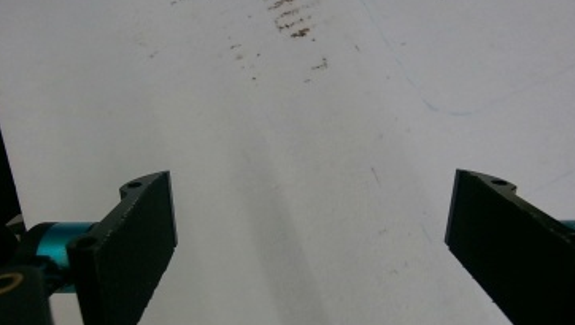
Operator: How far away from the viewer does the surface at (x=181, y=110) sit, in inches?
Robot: around 10.1 in
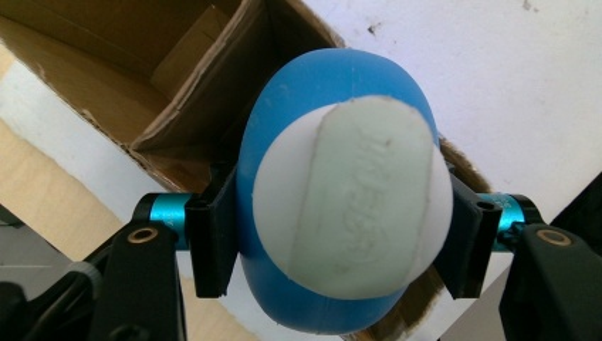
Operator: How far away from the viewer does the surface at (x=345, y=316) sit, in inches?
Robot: around 3.3 in
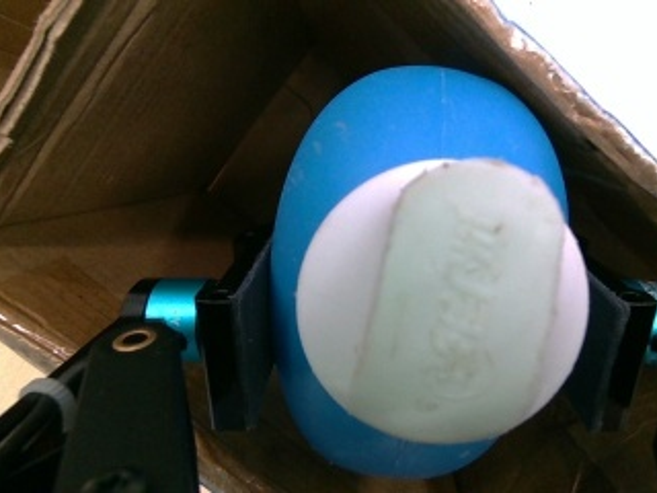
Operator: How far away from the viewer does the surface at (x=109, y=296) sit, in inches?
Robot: around 4.2 in
